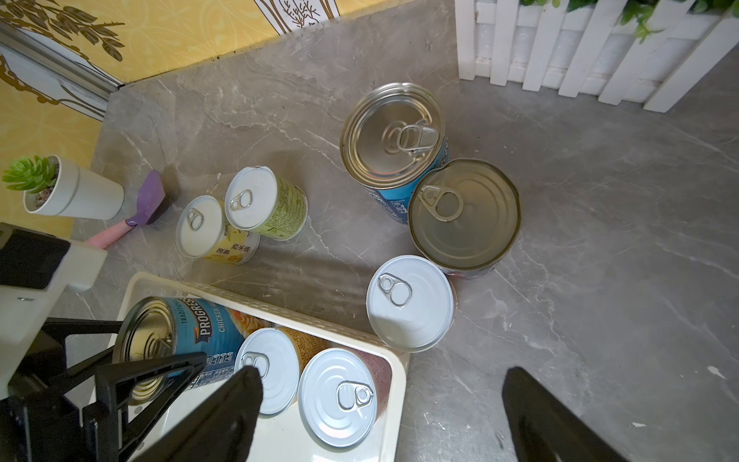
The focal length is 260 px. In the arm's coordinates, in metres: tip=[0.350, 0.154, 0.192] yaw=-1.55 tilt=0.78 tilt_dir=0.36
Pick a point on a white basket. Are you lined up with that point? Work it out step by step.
White basket: at (283, 441)
Where the gripper would land, going straight down: (429, 341)
Error right in the picture ~ -0.177 m
Error up in the picture ~ -0.113 m
Picture right, in the arm's axes = (cos(yaw), sin(yaw)) = (cos(-1.55), sin(-1.55)) = (0.021, -1.000)
Picture up, in the arm's axes = (-sin(yaw), cos(yaw)) = (1.000, 0.021)
Move = error right * picture right + error up * picture up = -0.177 * (0.021, -1.000) + (-0.113) * (1.000, 0.021) = (-0.117, 0.175) m
Goal = tip + move = (0.350, 0.154) + (-0.117, 0.175) = (0.233, 0.329) m
Distance to move = sqrt((-0.117)**2 + 0.175**2) = 0.211 m
Lined up (within 0.02 m)? 0.211 >= 0.02, so no
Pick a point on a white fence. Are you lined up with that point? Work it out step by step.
White fence: at (535, 45)
Where the gripper would land, going straight down: (429, 341)
Error right in the picture ~ 0.109 m
Error up in the picture ~ 0.245 m
Picture right, in the arm's axes = (cos(yaw), sin(yaw)) = (cos(-1.55), sin(-1.55)) = (0.021, -1.000)
Picture up, in the arm's axes = (-sin(yaw), cos(yaw)) = (1.000, 0.021)
Move = error right * picture right + error up * picture up = 0.109 * (0.021, -1.000) + 0.245 * (1.000, 0.021) = (0.247, -0.104) m
Goal = tip + move = (0.350, 0.154) + (0.247, -0.104) = (0.597, 0.050) m
Distance to move = sqrt(0.247**2 + (-0.104)**2) = 0.268 m
Lined up (within 0.02 m)? 0.268 >= 0.02, so no
